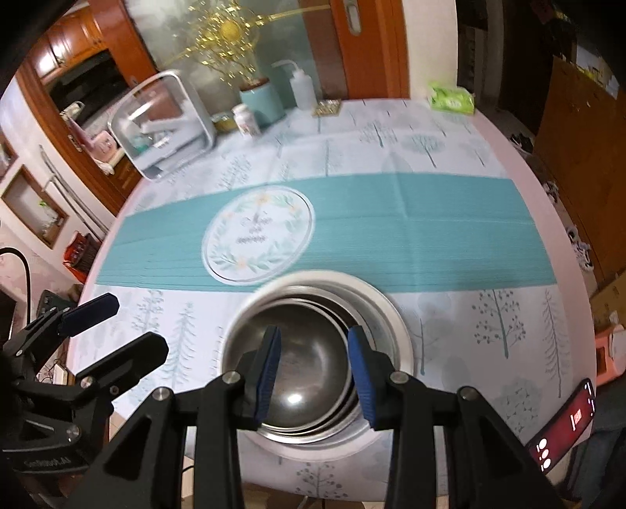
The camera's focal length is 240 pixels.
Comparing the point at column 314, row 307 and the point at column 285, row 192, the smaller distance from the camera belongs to the point at column 314, row 307.
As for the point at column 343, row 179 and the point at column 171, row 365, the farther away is the point at column 343, row 179.
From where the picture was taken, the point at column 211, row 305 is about 32.8 centimetres away.
